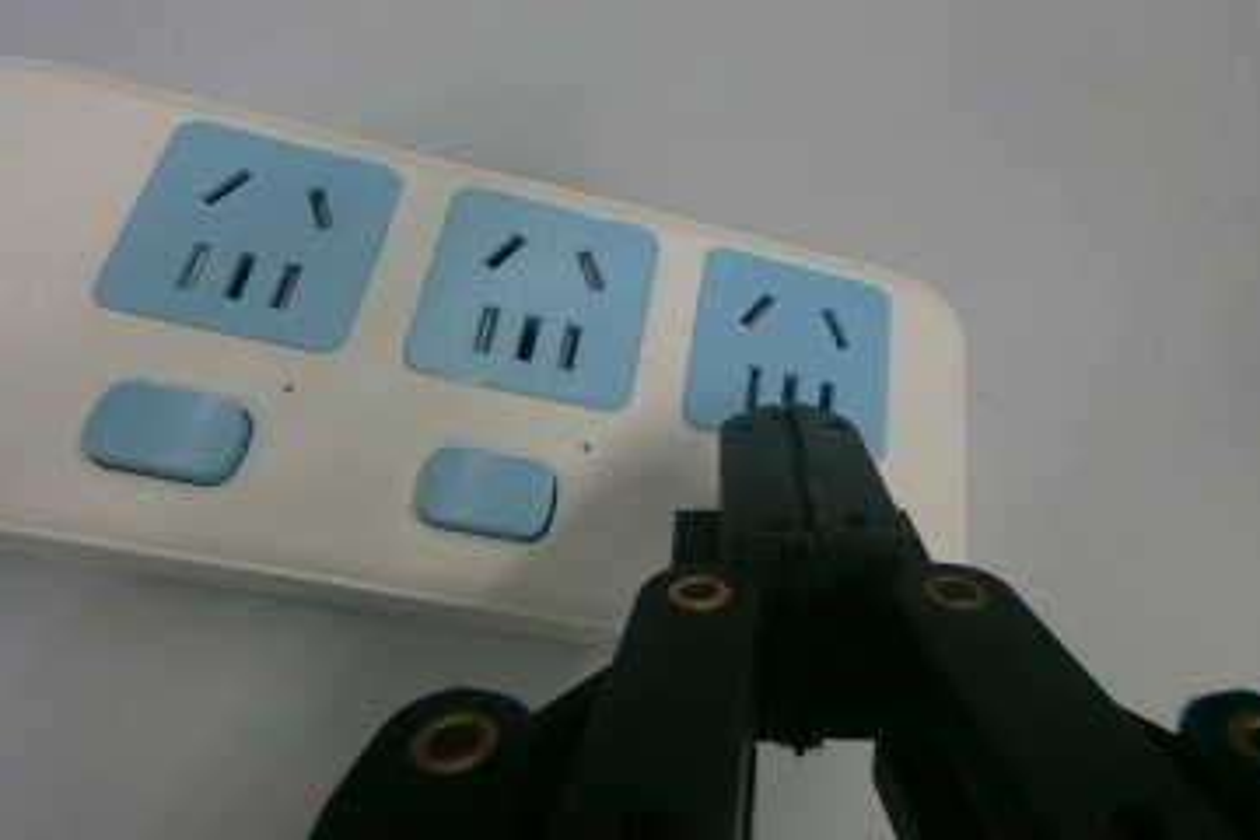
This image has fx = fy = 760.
1. Width of the blue switch located at (x=166, y=432) greater than 28 mm?
no
2. If I'm looking through this camera, how far away is the blue switch located at (x=166, y=432)? No need to be exact.
approx. 100 mm
